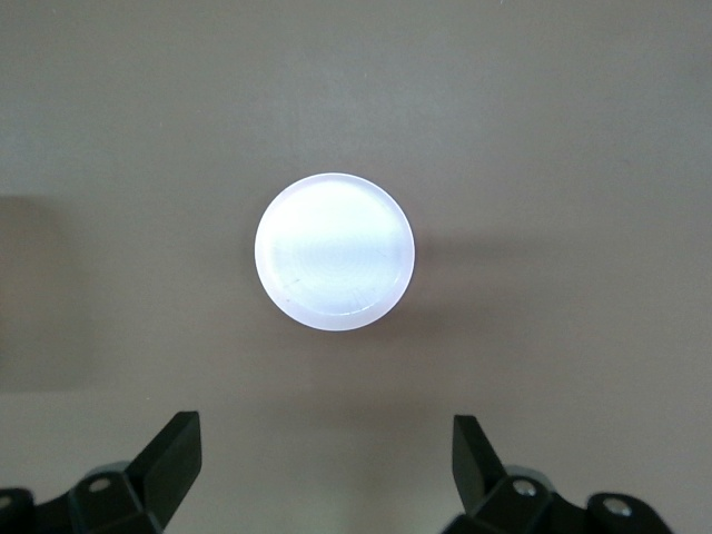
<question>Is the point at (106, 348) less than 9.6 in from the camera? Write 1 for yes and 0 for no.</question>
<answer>0</answer>
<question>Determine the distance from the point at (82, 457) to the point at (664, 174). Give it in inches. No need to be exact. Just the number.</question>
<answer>32</answer>
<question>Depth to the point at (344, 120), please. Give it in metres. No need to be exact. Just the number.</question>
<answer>0.49</answer>
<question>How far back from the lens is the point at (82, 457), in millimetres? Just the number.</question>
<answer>591</answer>
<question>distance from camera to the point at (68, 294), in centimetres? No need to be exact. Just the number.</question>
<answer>54</answer>
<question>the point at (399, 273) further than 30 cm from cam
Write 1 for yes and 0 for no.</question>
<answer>1</answer>
